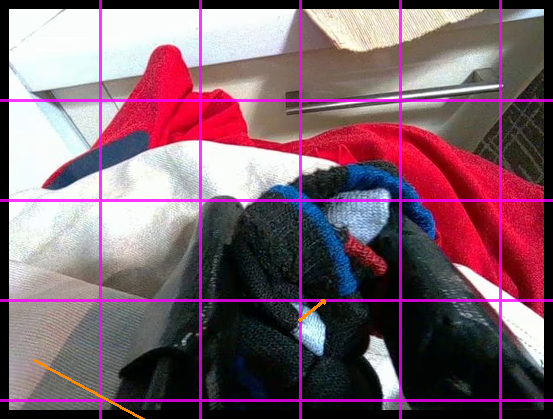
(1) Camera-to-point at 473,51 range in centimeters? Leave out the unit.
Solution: 30.4
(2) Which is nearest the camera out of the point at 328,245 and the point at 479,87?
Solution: point at 328,245
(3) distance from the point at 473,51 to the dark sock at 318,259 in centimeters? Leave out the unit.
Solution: 32.8
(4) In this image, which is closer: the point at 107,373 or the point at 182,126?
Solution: point at 107,373
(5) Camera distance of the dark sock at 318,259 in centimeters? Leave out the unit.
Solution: 6.7
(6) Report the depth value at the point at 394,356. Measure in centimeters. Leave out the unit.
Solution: 7.0
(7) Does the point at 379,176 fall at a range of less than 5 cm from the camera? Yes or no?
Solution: No
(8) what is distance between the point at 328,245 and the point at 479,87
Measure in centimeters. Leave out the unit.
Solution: 33.5
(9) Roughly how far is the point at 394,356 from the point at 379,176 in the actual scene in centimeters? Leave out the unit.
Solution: 3.8
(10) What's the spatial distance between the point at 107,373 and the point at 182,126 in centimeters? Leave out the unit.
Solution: 15.2
